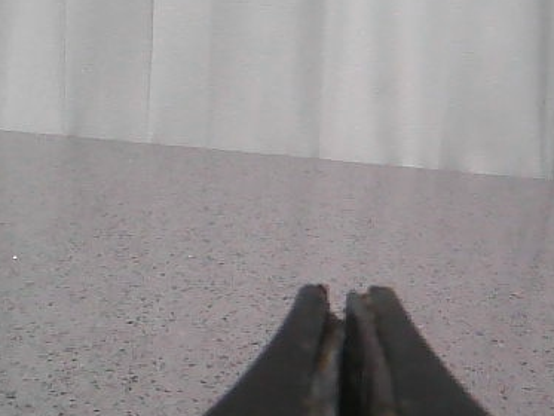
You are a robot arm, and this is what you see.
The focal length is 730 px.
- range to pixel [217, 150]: 31.1 in.
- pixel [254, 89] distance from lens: 30.5 in.
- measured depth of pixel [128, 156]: 29.3 in.
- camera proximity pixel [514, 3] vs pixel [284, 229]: Pixel [284, 229].
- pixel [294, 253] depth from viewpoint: 19.9 in.
